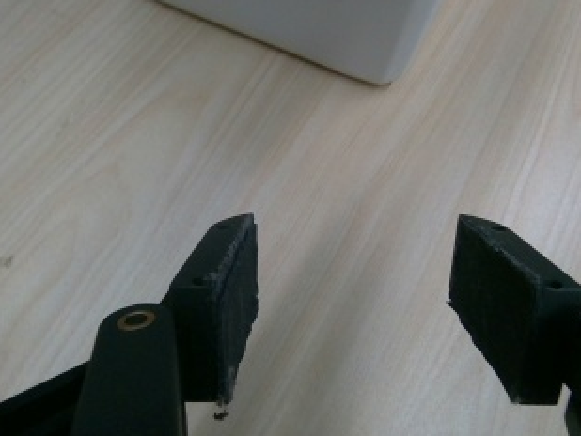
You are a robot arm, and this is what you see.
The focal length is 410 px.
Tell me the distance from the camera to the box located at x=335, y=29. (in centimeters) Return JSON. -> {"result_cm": 18.1}
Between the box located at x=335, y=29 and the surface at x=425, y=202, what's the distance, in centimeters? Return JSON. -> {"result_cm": 8.9}
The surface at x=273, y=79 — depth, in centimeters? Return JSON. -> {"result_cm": 20.8}
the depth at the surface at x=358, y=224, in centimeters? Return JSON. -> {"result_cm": 18.4}
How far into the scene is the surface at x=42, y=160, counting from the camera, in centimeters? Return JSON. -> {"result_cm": 19.3}
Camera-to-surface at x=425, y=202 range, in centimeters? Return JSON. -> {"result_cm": 18.8}
